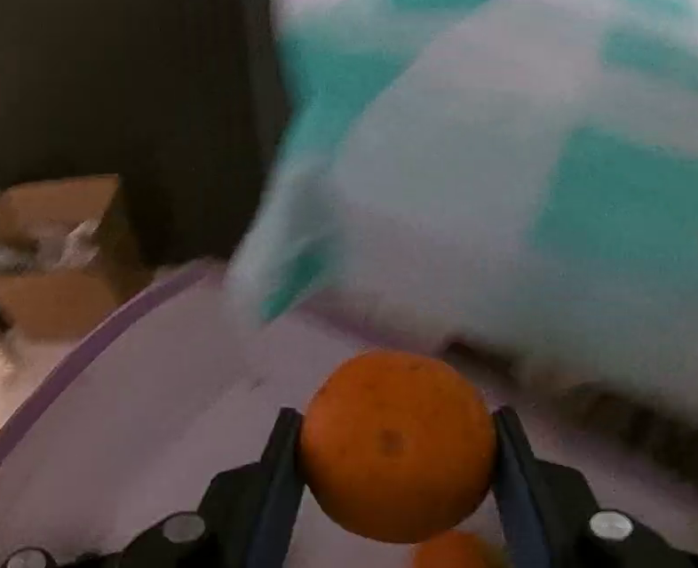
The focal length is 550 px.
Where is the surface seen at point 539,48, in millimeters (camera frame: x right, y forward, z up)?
(78, 205, 99)

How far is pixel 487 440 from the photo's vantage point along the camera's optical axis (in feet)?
0.34

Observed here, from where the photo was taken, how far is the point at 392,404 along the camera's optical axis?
10.3 cm

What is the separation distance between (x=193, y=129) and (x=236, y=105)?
8.5 centimetres

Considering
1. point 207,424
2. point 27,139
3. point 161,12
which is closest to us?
point 207,424

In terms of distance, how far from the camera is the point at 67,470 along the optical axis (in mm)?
259

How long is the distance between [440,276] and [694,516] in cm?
15.8

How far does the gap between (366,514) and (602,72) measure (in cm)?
18.9

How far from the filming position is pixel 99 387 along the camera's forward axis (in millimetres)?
267

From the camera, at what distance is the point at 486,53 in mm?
198

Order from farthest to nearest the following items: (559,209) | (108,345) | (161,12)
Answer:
(161,12)
(108,345)
(559,209)

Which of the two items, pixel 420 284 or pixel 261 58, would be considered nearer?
pixel 420 284

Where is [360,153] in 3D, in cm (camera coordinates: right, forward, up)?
(0.3, 15.8, 3.8)

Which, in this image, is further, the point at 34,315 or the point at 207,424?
the point at 34,315

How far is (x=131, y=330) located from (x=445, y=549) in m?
0.20

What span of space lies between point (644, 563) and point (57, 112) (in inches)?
37.17

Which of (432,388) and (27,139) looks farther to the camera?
(27,139)

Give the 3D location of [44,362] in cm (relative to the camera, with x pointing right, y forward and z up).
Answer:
(-57.1, 90.7, -14.2)

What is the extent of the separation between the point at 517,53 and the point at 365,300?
116mm

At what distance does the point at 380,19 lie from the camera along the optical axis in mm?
216

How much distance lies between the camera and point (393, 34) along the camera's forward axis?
20.3 centimetres

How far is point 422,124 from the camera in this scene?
0.16m

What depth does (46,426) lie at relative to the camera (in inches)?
9.54
